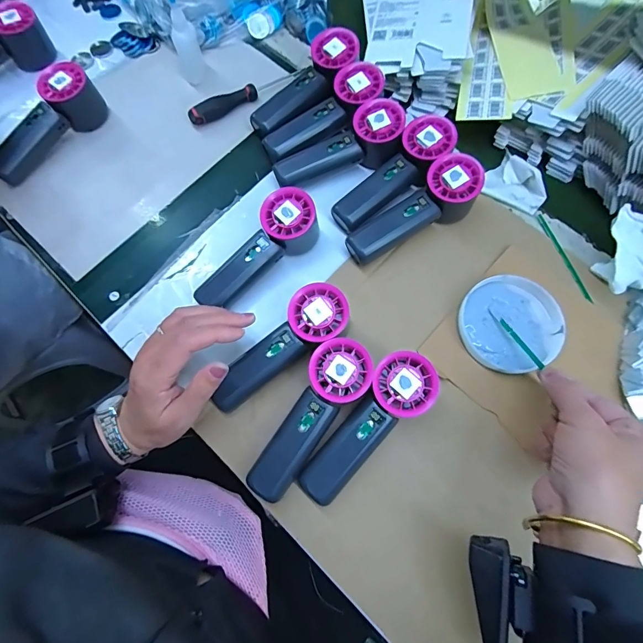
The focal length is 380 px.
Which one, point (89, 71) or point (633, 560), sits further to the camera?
point (89, 71)

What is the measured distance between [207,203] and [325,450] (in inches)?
12.27

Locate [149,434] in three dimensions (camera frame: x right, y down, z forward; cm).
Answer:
(-15.0, 9.9, 33.5)

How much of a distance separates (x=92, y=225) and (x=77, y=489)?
29.6 cm

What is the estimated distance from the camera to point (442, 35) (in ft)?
1.528

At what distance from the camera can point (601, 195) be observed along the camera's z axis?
1.456 feet

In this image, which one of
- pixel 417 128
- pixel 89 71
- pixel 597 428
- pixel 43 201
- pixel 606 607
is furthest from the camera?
pixel 89 71

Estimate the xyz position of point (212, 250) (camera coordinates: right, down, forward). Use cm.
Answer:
(-12.6, -8.2, 44.2)

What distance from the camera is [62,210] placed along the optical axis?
18.31 inches

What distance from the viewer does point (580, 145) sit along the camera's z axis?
44.4 centimetres

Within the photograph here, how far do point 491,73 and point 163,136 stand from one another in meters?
0.420

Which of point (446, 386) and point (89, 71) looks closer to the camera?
point (446, 386)

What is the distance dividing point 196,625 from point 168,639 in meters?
0.023

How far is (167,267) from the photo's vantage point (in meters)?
0.431

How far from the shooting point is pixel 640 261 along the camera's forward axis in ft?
1.281

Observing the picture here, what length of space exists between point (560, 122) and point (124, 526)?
2.005ft

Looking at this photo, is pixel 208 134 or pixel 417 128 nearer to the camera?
pixel 417 128

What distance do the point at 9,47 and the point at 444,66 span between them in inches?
21.70

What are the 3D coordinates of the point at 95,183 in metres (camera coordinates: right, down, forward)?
(-0.286, -0.175, 0.484)

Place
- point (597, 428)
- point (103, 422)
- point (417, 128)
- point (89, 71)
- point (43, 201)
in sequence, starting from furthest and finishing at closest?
1. point (89, 71)
2. point (43, 201)
3. point (417, 128)
4. point (103, 422)
5. point (597, 428)

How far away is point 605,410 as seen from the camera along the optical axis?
0.305m

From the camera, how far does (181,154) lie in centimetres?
48.3

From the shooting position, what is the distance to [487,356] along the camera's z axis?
0.387 m
